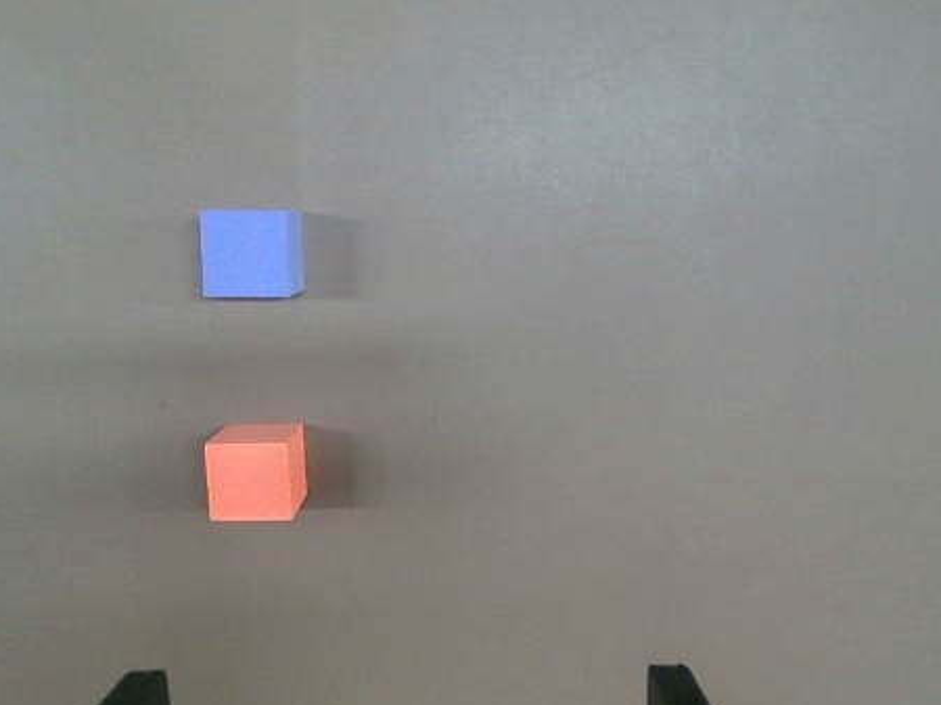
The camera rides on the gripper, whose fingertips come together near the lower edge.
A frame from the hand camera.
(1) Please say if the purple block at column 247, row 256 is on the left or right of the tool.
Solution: Left
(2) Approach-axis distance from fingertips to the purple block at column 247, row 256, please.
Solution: Approximately 41.4 centimeters
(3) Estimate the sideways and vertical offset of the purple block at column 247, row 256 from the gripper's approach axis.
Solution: Left 13.5 centimeters and up 10.3 centimeters
